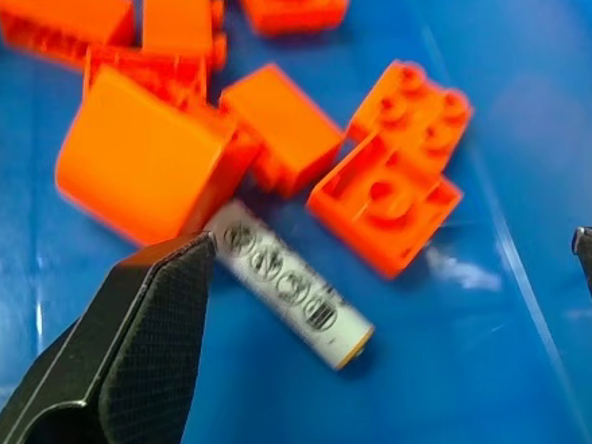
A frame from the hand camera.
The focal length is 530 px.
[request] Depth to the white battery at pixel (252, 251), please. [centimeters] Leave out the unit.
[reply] 13
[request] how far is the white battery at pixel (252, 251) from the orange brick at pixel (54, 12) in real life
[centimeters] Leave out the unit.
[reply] 8
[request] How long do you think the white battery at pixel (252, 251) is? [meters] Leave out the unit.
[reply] 0.05
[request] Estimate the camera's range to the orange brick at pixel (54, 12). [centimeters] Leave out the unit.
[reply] 14
